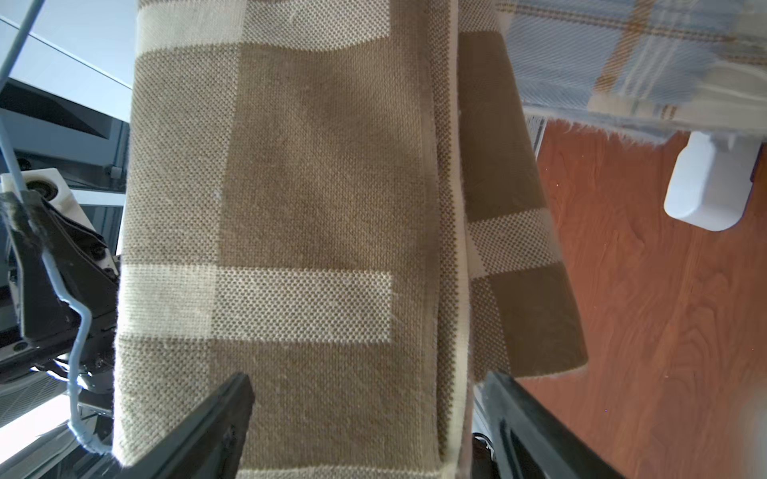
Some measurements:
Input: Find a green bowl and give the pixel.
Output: I don't see any green bowl in this image.
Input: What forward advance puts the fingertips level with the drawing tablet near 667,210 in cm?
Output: I can't find the drawing tablet in this picture.
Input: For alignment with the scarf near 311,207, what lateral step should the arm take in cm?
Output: 2.7cm left
